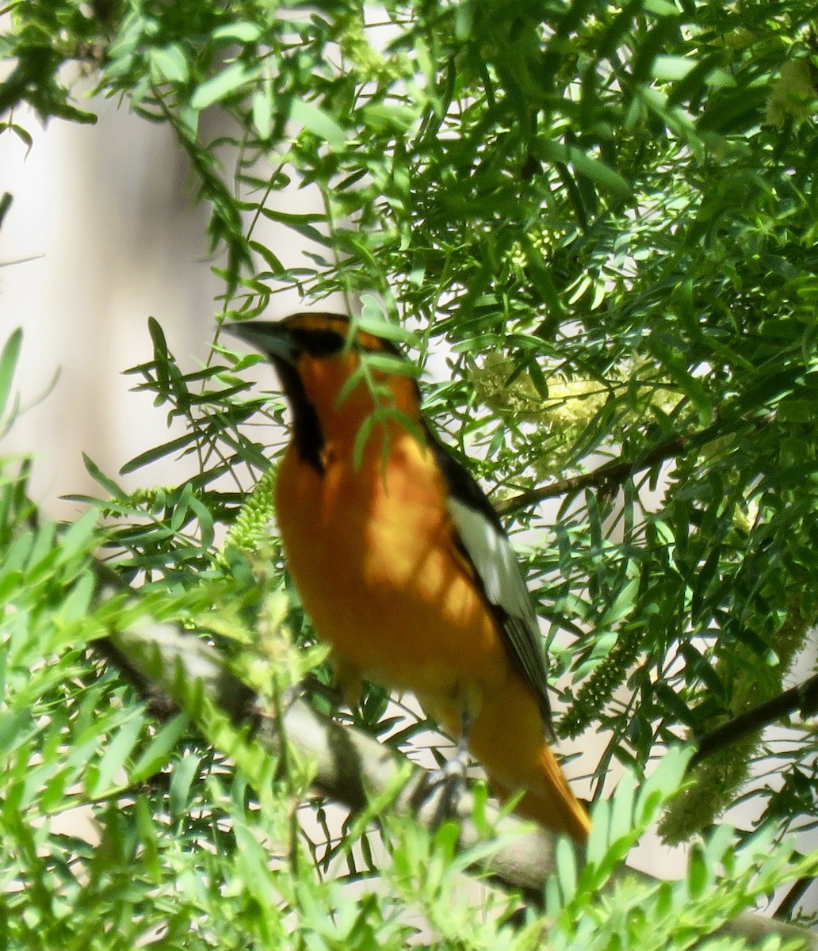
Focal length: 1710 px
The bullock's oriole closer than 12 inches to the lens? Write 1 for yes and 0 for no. 0
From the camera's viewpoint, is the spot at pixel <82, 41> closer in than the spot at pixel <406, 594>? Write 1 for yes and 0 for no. 1
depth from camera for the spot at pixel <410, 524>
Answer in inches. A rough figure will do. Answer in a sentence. Its depth is about 18 inches.
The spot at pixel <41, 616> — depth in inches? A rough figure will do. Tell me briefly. Roughly 10 inches.
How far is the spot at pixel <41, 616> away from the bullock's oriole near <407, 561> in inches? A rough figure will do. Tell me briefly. Best guess: 8 inches.
